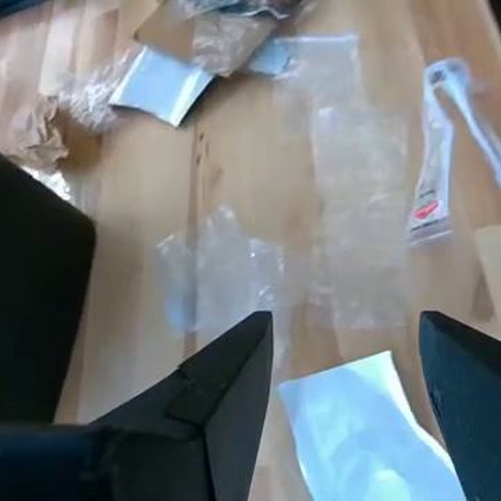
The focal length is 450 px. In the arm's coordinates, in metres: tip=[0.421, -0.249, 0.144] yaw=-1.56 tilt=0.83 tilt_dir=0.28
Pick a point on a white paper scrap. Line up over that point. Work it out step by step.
White paper scrap: at (362, 419)
Spot straight below the gripper: (401, 405)
Offset right in the image ≈ -0.021 m
Offset up in the image ≈ -0.007 m
Image right, in the arm's axes = (cos(yaw), sin(yaw)) = (cos(-1.56), sin(-1.56)) = (0.011, -1.000)
Image up, in the arm's axes = (-sin(yaw), cos(yaw)) = (1.000, 0.011)
Move = offset right × image right + offset up × image up = -0.021 × (0.011, -1.000) + (-0.007) × (1.000, 0.011) = (-0.007, 0.021) m
Goal = tip + move = (0.421, -0.249) + (-0.007, 0.021) = (0.414, -0.228) m
Distance to move = √((-0.007)² + 0.021²) = 0.022 m
Lined up already (within 0.02 m)? 0.022 ≥ 0.02, so no
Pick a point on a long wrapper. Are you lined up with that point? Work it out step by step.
Long wrapper: at (439, 183)
Spot straight below the gripper: (401, 405)
Offset right in the image ≈ 0.035 m
Offset up in the image ≈ 0.130 m
Image right, in the arm's axes = (cos(yaw), sin(yaw)) = (cos(-1.56), sin(-1.56)) = (0.011, -1.000)
Image up, in the arm's axes = (-sin(yaw), cos(yaw)) = (1.000, 0.011)
Move = offset right × image right + offset up × image up = 0.035 × (0.011, -1.000) + 0.130 × (1.000, 0.011) = (0.130, -0.034) m
Goal = tip + move = (0.421, -0.249) + (0.130, -0.034) = (0.551, -0.283) m
Distance to move = √(0.130² + (-0.034)²) = 0.134 m
Lined up (within 0.02 m)? 0.134 ≥ 0.02, so no
